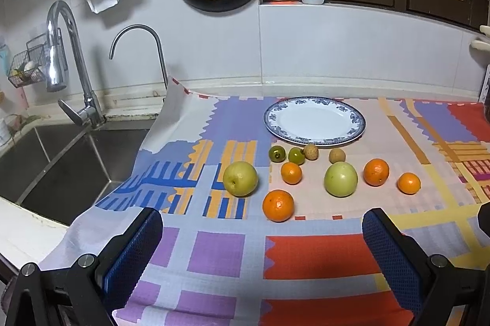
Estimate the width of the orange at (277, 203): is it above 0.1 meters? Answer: no
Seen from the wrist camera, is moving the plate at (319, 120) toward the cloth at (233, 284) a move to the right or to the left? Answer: left
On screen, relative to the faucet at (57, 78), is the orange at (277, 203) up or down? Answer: down
